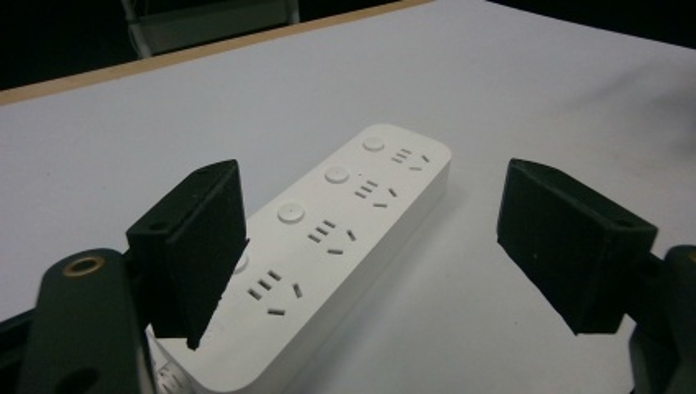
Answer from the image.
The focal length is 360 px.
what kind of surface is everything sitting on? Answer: it's a plain, pale tabletop with a tan edge.
What's the distance between the point at column 670, row 224 and the power strip seen at column 329, row 247, in inches? Answer: approx. 9 in
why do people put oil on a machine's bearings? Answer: oil cuts down friction and wear so the parts turn smoothly.
So which is further, the power strip seen at column 329, row 247 or the point at column 210, row 123? Answer: the point at column 210, row 123
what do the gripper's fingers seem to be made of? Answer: they look like dark plastic or rubber, though it's hard to be certain.
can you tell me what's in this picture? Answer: a white power strip with several sockets and round buttons lies on a pale table, with two dark gripper fingers in the foreground.
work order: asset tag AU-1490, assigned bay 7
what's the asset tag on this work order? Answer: the asset tag is AU-1490.
what depth is the point at column 670, row 224 at
Answer in inches. Answer: approx. 9 in
Tell me the distance from the camera to the point at column 130, row 127. Answer in inches. Answer: approx. 13 in
